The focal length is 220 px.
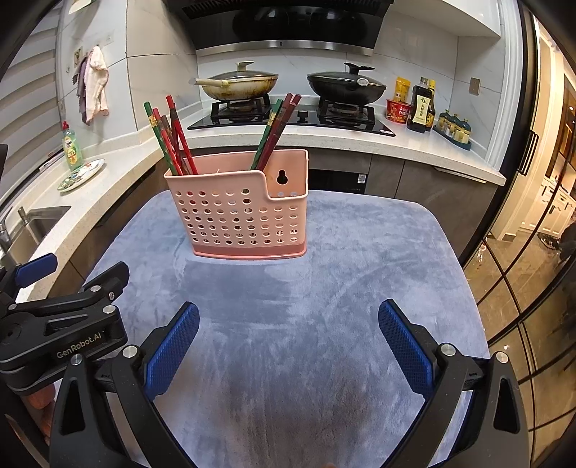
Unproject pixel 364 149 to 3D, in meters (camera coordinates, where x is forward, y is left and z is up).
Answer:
(0.618, -0.230, 0.283)

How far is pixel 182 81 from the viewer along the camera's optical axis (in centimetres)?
78.9

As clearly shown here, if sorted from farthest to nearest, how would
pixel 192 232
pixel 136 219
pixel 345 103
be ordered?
pixel 345 103
pixel 136 219
pixel 192 232

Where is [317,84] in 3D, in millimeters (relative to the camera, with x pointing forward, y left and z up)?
(689, -106, 596)

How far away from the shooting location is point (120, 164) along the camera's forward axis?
1.673 feet

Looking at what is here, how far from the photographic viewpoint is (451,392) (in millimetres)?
45

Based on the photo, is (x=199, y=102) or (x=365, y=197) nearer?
(x=365, y=197)

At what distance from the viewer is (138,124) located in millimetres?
590

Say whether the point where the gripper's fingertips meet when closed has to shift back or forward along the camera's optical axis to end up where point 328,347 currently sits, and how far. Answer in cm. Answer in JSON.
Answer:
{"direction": "forward", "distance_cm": 10.6}

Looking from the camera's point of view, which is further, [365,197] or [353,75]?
[353,75]

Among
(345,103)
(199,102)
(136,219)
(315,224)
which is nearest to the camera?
(315,224)

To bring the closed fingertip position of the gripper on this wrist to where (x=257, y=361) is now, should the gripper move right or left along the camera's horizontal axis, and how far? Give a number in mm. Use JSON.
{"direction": "left", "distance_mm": 37}

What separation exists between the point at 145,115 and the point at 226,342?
0.851 meters

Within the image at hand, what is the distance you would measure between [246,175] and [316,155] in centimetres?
48.3

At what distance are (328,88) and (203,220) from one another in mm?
706

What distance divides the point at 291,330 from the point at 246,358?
64 mm

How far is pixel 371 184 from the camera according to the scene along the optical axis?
0.714 m

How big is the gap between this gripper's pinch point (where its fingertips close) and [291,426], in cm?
15.5

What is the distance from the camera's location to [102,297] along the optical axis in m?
0.088

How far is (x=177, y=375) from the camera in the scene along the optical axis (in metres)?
0.203

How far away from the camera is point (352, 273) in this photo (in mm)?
313

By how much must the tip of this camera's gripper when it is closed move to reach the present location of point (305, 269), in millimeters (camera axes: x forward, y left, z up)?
(193, -22, -3)

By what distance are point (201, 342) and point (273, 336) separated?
0.090m

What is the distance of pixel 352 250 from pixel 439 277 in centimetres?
15.8

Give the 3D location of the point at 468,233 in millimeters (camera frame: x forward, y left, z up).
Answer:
(811, -858, 41)

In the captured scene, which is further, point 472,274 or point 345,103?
point 472,274

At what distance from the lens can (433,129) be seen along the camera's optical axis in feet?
3.022
